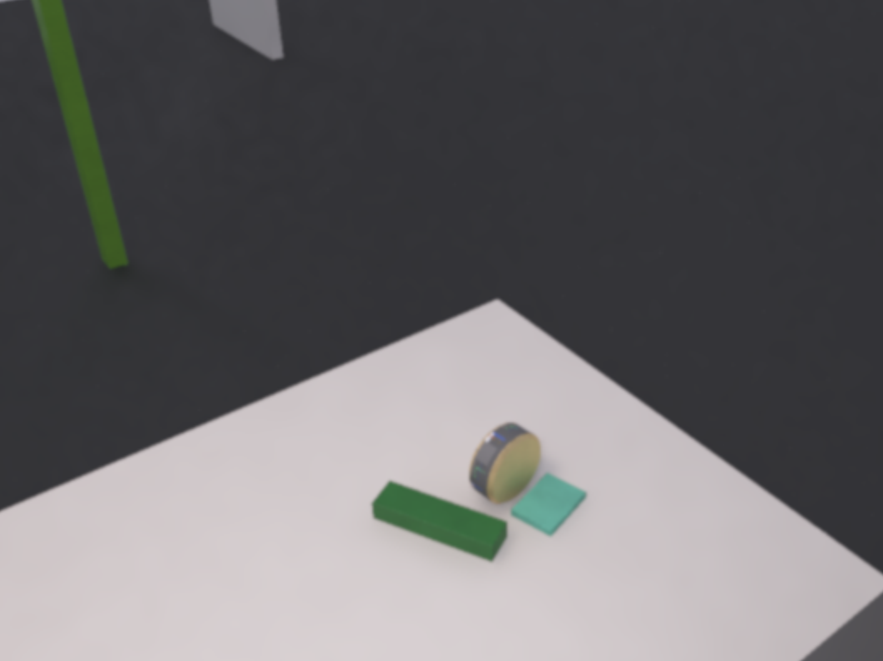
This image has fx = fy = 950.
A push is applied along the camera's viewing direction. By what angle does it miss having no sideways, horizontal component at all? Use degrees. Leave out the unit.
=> 55
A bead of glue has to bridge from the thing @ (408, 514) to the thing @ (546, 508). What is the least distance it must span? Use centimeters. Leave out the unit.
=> 3
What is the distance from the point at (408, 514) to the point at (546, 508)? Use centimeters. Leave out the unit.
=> 15
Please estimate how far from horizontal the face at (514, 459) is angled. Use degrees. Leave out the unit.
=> 89
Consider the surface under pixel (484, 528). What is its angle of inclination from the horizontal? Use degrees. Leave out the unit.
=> 0
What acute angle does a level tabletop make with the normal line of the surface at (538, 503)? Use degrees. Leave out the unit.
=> 90
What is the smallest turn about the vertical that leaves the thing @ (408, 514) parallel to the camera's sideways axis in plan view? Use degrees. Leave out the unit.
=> 28
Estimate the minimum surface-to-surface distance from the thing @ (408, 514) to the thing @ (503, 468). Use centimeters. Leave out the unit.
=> 2
